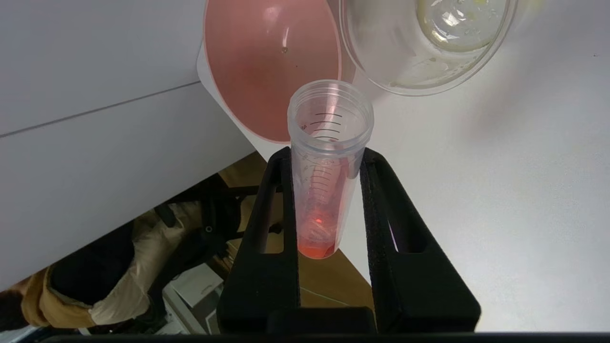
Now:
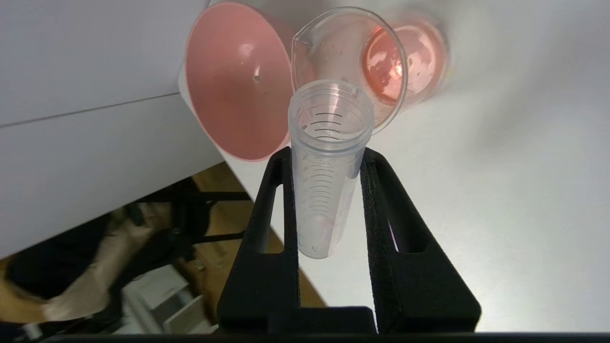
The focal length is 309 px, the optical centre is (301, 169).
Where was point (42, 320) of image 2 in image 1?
[90, 325]
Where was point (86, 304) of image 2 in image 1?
[128, 306]
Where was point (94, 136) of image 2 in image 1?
[115, 135]
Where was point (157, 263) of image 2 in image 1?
[193, 263]
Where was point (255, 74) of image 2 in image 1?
[283, 45]
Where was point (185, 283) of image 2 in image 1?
[220, 280]
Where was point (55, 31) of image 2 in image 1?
[56, 13]
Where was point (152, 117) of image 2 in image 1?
[174, 110]
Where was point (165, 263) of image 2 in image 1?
[200, 262]
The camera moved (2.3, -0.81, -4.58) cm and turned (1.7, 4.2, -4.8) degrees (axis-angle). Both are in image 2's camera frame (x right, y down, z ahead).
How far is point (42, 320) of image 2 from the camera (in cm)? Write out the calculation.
In image 1: (90, 325)
Lens distortion: small
Corrected for the turn = (90, 325) rotated by (-1.7, -4.2, 4.8) degrees = (37, 325)
Shift in x = 37 - 42 = -5 px, too small to triangulate
Depth ≈ 86.3 cm
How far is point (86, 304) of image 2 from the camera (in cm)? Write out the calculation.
In image 1: (128, 306)
Lens distortion: small
Corrected for the turn = (128, 306) rotated by (-1.7, -4.2, 4.8) degrees = (82, 307)
Shift in x = 82 - 86 = -4 px, too small to triangulate
Depth ≈ 90.3 cm
